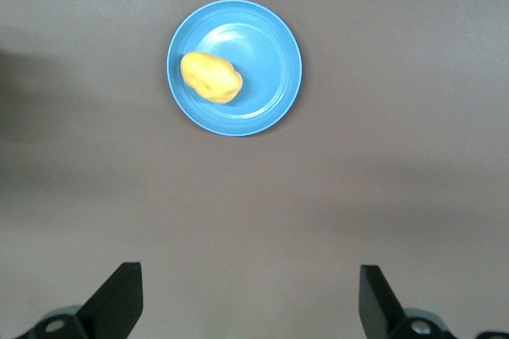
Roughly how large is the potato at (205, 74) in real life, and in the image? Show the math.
Real size ≈ 9.0 cm
Opposite edges: (181, 62), (238, 91)
Apparent size = √((238 - 181)² + (91 - 62)²) = 64 px
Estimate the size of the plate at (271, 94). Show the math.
Real size ≈ 19.9 cm
Opposite edges: (185, 19), (282, 116)
Apparent size = √((282 - 185)² + (116 - 19)²) = 137 px
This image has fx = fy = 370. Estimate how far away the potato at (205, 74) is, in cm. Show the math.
Depth = focal length × real size / apparent size = 370 × 9.0 / 64 = 52.0 cm
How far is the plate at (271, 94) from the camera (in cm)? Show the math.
Depth = focal length × real size / apparent size = 370 × 19.9 / 137 = 53.7 cm
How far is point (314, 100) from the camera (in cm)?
57.8
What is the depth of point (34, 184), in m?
0.606
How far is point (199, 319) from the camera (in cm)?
65.8
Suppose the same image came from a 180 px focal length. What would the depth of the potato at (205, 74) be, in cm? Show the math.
Depth = focal length × real size / apparent size = 180 × 9.0 / 64 = 25.3 cm
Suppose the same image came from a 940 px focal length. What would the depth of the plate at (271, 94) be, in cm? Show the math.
Depth = focal length × real size / apparent size = 940 × 19.9 / 137 = 136.5 cm
